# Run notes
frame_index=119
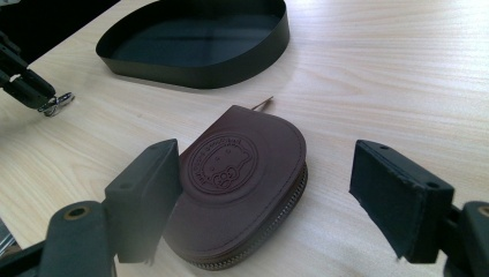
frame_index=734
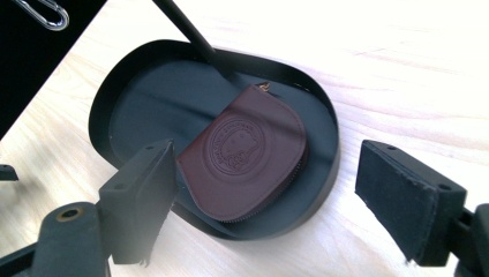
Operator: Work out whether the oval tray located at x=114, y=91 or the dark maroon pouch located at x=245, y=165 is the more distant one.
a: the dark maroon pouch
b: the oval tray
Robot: b
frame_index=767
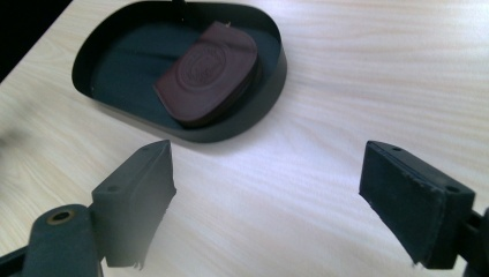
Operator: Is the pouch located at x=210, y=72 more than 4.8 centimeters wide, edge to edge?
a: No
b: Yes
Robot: b
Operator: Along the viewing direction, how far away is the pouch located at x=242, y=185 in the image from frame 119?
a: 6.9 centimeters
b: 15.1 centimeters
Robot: b
